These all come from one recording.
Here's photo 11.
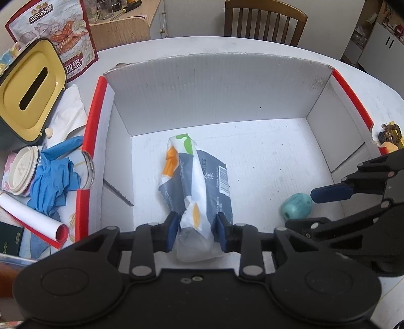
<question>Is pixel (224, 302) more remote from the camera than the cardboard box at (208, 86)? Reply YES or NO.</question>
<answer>NO</answer>
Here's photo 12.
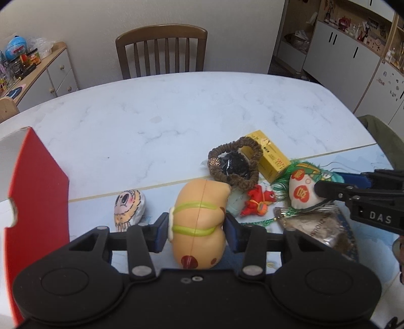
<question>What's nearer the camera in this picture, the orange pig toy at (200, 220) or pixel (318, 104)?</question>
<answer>orange pig toy at (200, 220)</answer>
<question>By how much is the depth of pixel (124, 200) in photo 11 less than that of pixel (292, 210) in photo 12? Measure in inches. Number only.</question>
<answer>1.2</answer>
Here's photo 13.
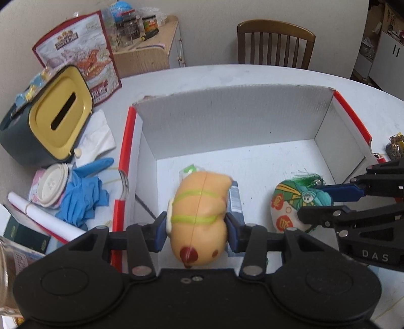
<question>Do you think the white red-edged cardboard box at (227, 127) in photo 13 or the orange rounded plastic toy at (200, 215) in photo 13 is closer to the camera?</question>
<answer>orange rounded plastic toy</answer>
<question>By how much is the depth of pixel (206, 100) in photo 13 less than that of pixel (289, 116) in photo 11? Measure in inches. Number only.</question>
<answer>1.7</answer>
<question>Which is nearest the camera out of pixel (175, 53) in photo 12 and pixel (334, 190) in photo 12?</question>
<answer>pixel (334, 190) in photo 12</answer>
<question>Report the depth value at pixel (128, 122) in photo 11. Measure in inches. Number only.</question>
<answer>8.5</answer>
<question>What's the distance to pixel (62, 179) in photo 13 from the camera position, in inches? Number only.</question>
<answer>9.6</answer>
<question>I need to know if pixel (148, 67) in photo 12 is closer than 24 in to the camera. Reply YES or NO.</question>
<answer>NO</answer>
